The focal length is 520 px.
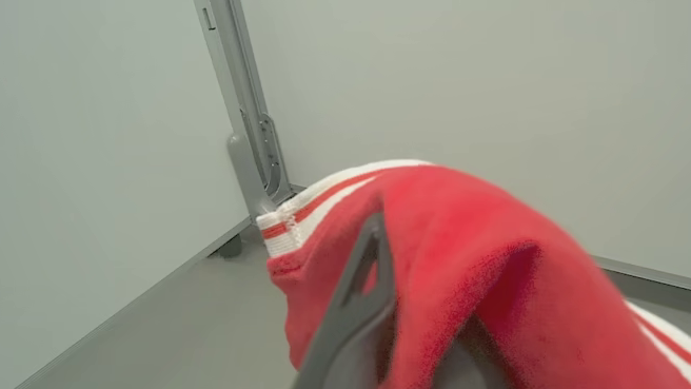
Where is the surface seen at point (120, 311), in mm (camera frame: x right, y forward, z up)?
(-358, 855, -187)

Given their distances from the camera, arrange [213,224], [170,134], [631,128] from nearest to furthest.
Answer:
[631,128] < [170,134] < [213,224]

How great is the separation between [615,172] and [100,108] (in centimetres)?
73.1

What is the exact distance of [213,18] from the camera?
2.864 feet

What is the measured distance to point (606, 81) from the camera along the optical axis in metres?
0.640

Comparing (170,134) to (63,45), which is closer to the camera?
(63,45)

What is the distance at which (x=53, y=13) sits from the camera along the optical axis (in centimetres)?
68.1

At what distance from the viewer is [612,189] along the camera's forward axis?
2.318ft

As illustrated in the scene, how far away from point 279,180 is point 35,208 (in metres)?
0.482

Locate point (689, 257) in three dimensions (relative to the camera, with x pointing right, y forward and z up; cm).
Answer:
(47.9, 68.6, -8.9)

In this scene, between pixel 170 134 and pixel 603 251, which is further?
pixel 170 134

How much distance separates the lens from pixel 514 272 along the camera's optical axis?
82 mm

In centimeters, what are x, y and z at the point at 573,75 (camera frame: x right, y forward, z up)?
(30.1, 66.0, 15.7)

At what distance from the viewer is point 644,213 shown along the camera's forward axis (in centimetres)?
69.5

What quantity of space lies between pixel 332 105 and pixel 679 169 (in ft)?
1.846

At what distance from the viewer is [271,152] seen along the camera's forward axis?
1085 mm

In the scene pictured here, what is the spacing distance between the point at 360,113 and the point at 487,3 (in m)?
0.304

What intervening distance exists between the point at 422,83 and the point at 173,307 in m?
0.602

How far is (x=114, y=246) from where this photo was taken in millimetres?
825

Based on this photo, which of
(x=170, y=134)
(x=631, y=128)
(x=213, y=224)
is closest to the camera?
(x=631, y=128)

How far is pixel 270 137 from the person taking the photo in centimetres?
107.1

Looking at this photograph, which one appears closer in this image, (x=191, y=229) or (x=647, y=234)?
(x=647, y=234)

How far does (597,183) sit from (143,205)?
693 millimetres
